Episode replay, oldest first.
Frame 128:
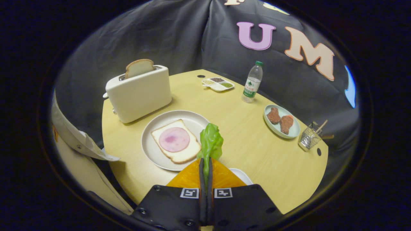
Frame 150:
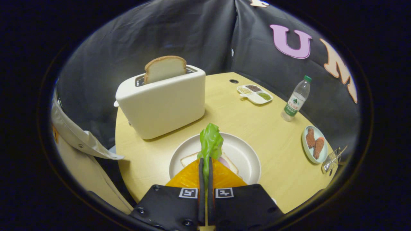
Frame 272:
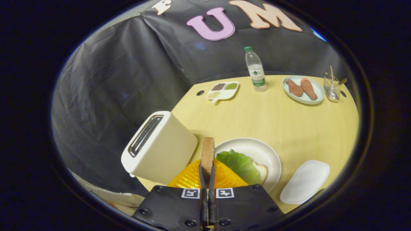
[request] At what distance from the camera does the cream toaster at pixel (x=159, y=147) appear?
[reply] About 8.6 inches.
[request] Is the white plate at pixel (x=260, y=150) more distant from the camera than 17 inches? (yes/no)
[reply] No.
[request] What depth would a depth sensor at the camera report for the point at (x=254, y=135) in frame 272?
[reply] About 11.3 inches.
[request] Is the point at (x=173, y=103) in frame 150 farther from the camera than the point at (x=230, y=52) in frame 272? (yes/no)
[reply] No.
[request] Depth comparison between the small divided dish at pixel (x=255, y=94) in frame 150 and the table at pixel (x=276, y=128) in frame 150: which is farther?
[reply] The small divided dish.
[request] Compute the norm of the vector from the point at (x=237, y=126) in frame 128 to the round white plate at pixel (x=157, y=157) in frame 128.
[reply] About 10.9 inches.
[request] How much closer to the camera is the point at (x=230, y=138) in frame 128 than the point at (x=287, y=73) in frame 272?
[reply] 5.3 inches.
